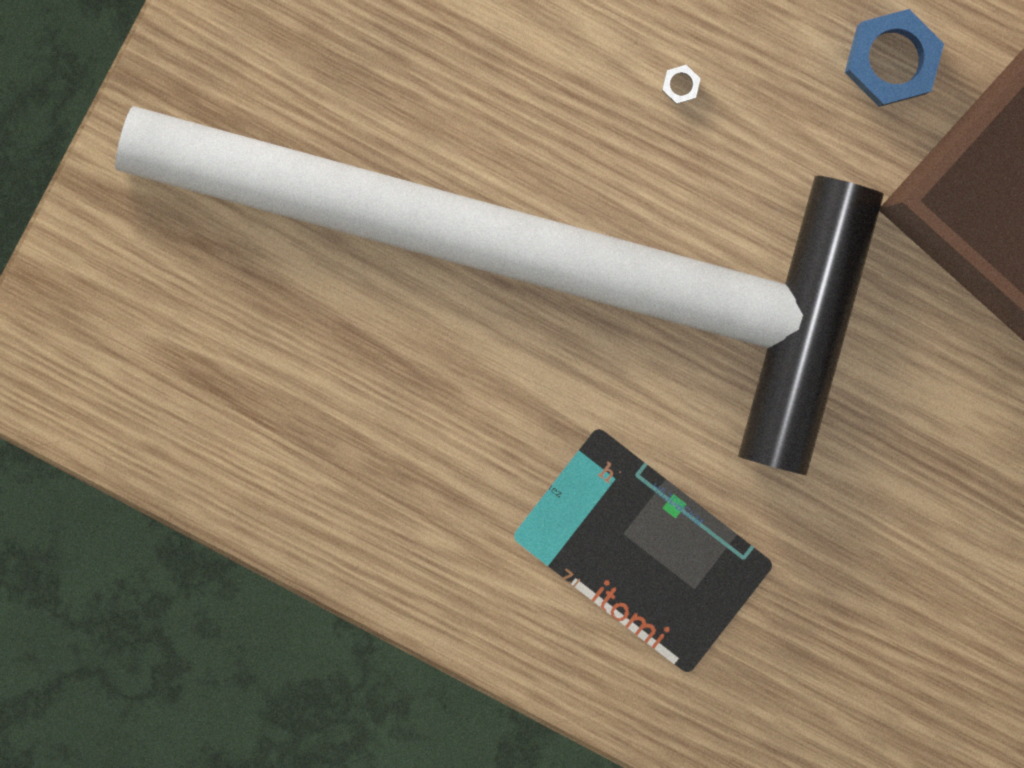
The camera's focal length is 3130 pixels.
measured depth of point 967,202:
1188 mm
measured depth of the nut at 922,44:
1173 mm
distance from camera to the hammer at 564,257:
1166 mm
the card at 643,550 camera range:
1193 mm
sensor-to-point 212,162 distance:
1165 mm
